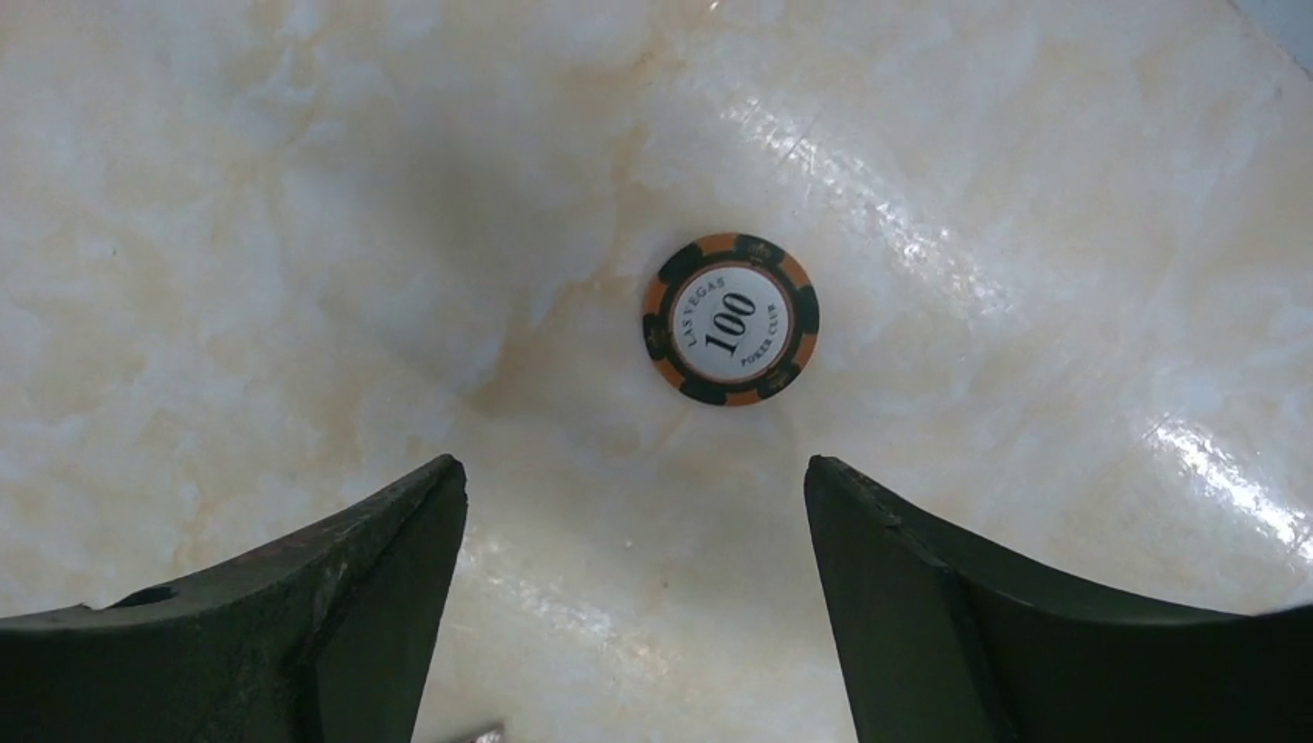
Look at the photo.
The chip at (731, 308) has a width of 0.040 m.
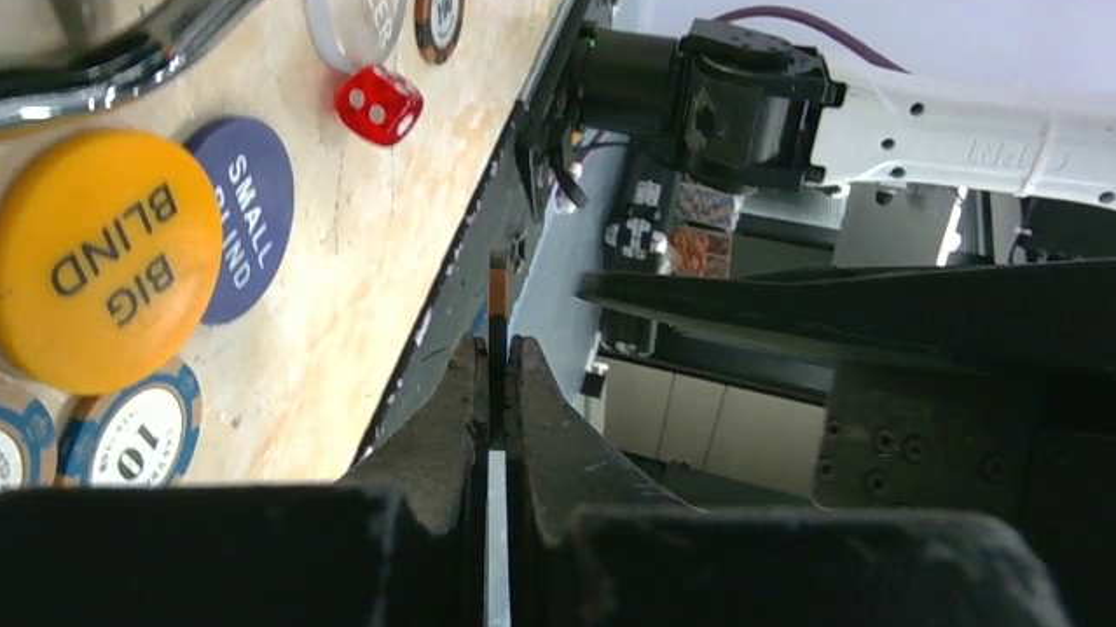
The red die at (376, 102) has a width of 0.022 m.
